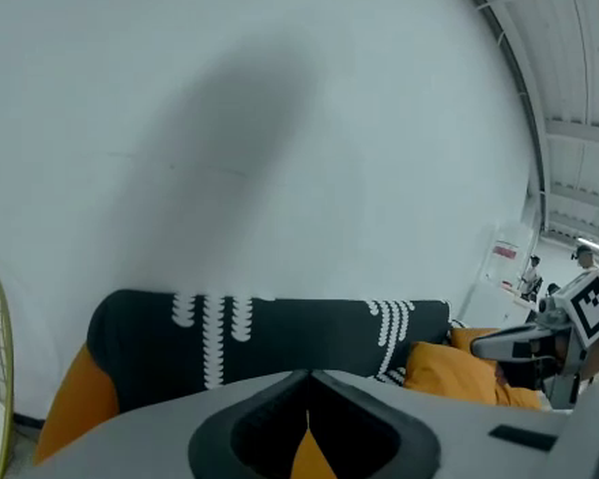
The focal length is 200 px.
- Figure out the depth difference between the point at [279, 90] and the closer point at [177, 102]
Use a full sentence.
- Seen from the camera, the point at [279, 90] lies further off than the point at [177, 102] by about 3.2 in.
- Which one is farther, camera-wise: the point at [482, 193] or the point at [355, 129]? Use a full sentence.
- Of the pair the point at [482, 193] and the point at [355, 129], the one farther out is the point at [482, 193].
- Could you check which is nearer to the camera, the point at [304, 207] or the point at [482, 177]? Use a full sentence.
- Comparing the point at [304, 207] with the point at [482, 177], the nearer to the camera is the point at [304, 207].
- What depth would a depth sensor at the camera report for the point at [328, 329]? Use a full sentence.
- Relative to the camera, the point at [328, 329] sits at a depth of 21.7 in.
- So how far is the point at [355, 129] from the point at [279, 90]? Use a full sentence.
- The Euclidean distance from the point at [355, 129] to the point at [279, 90] measures 9.0 in.
